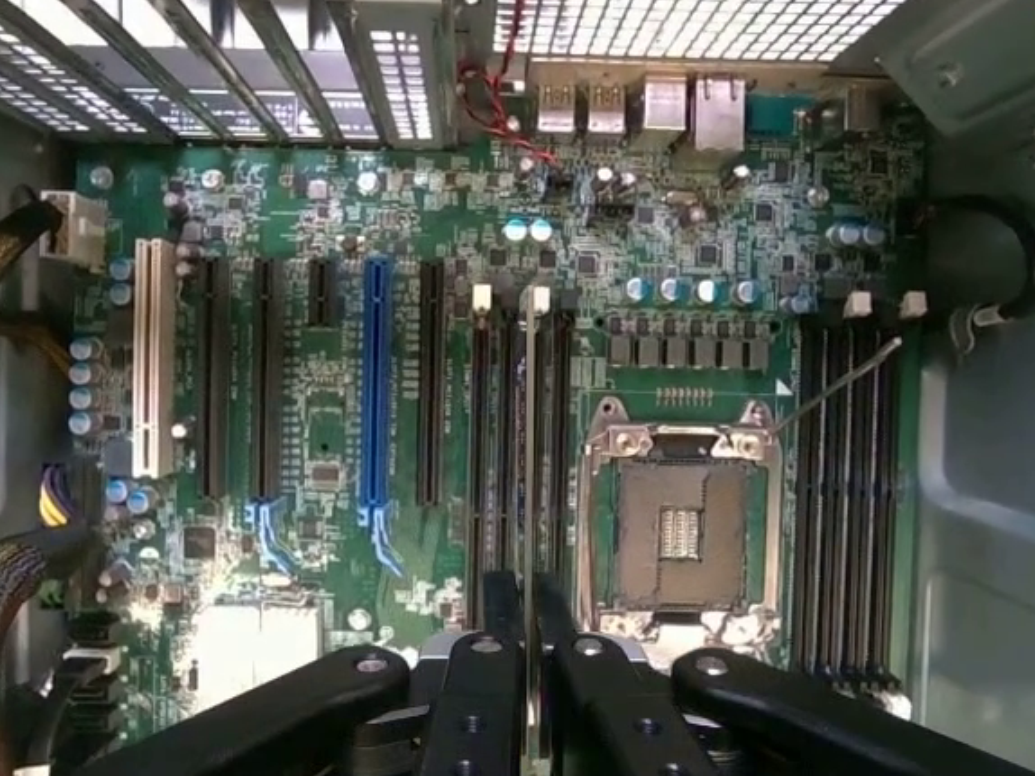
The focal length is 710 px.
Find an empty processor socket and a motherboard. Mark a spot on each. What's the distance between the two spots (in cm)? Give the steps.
Empty processor socket: pixel (680, 524), depth ≈ 26.8 cm
Motherboard: pixel (309, 462), depth ≈ 26.9 cm
Gap across the image ≈ 14.2 cm
Depth gap = 26.9 − 26.8 = 0.1 cm
Straight-line distance = √(gap across the image² + depth gap²) = √(14.2² + 0.1²) = 14.2 cm
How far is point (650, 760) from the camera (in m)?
0.077
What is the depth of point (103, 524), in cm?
26.4
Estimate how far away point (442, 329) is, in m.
0.263
